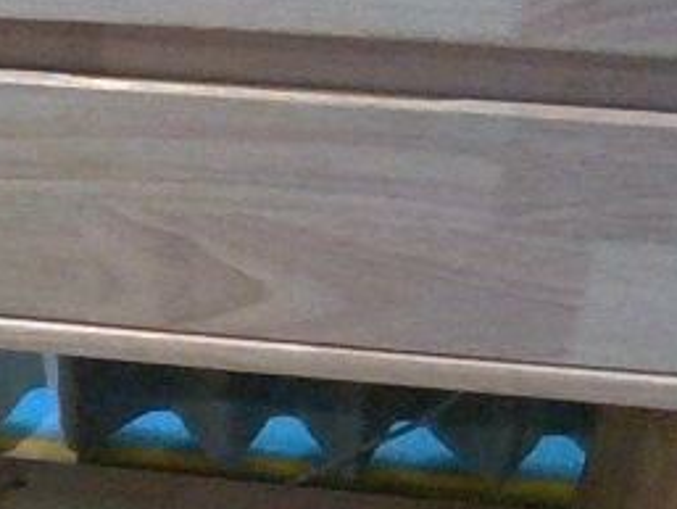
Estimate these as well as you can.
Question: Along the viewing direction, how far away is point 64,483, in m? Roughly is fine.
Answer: about 0.89 m

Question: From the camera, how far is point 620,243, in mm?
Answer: about 485 mm

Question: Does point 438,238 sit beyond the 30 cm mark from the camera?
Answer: yes

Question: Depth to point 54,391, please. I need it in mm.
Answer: about 1039 mm

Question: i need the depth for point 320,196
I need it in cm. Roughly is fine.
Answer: about 48 cm

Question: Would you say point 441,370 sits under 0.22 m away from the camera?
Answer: no

